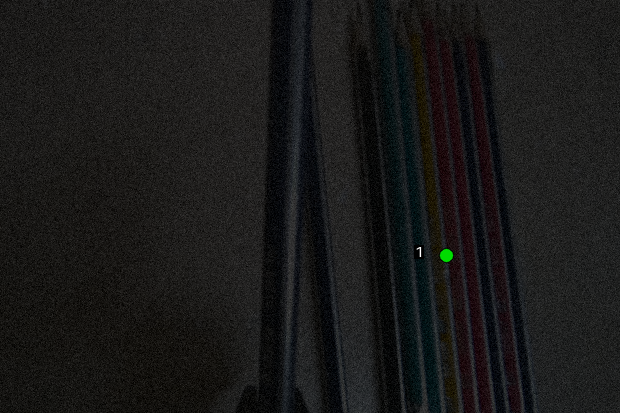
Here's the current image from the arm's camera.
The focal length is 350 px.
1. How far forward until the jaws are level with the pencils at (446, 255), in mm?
55
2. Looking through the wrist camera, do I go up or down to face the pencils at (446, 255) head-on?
up
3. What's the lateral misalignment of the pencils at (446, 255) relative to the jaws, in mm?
71 to the right
